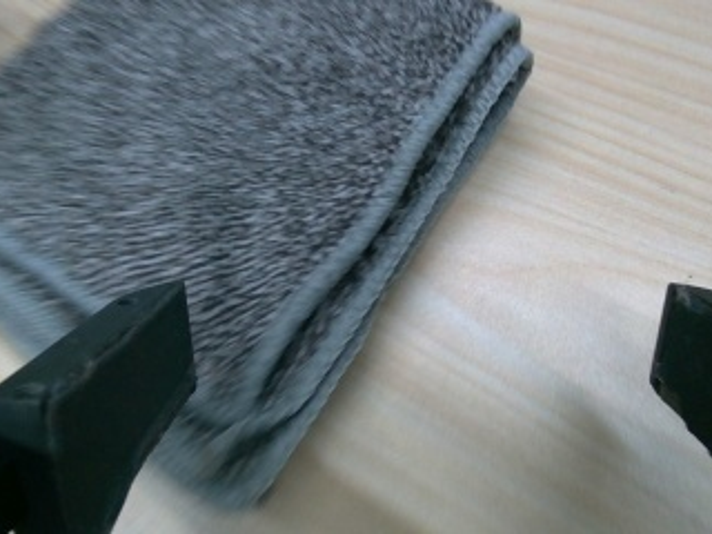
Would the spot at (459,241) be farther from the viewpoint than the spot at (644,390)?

yep

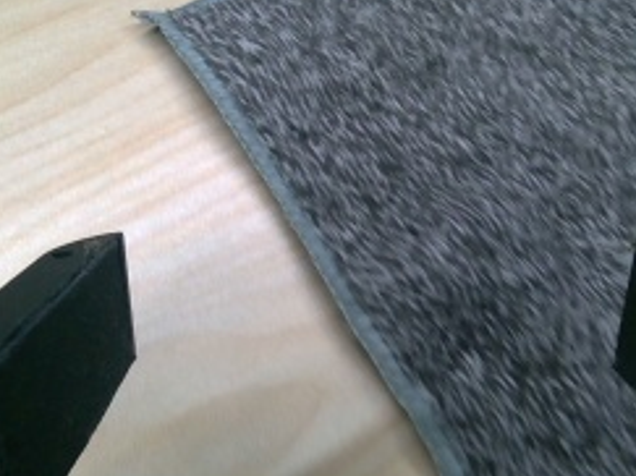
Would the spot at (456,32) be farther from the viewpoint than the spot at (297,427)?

yep

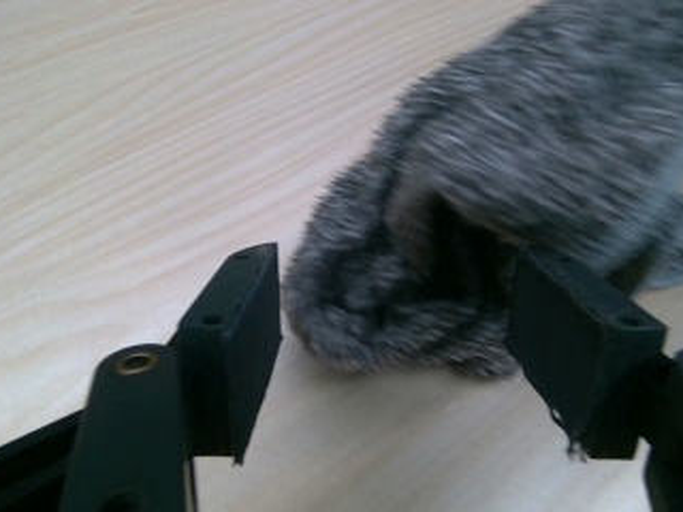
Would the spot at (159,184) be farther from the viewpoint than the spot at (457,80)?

yep

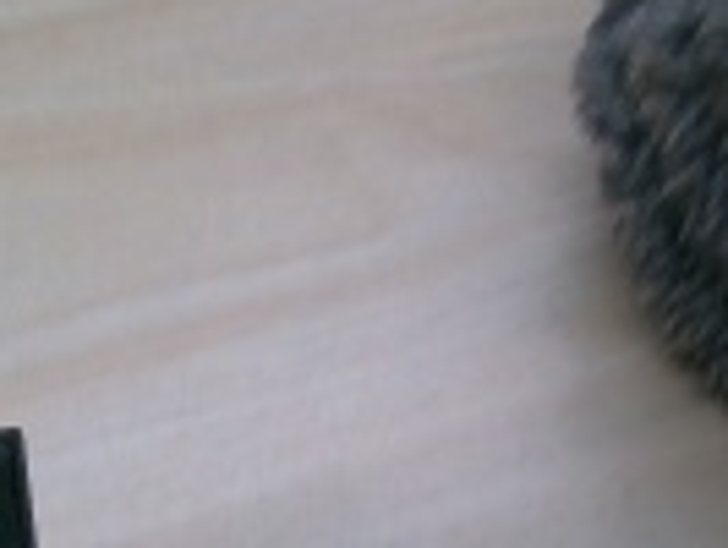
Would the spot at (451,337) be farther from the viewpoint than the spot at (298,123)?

nope

